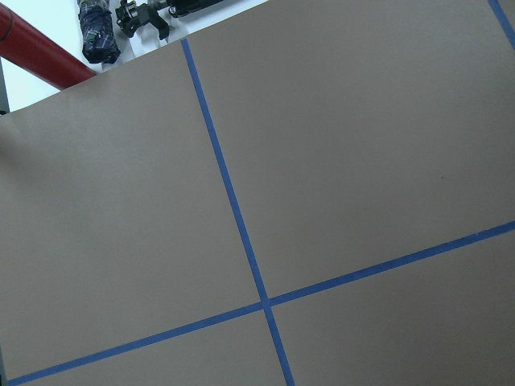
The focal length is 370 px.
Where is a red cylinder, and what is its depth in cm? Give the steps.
Pixel: (26, 47)
Opposite edges: (25, 69), (47, 38)
Size in the image = sqrt((47 - 25)^2 + (69 - 38)^2) = 38 px
Actual size: about 5.7 cm
Distance = focal length * actual size / size in the image = 370 * 5.7 / 38 = 55.5 cm
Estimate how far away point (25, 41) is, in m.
0.526
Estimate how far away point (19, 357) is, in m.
0.540
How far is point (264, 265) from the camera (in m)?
0.488
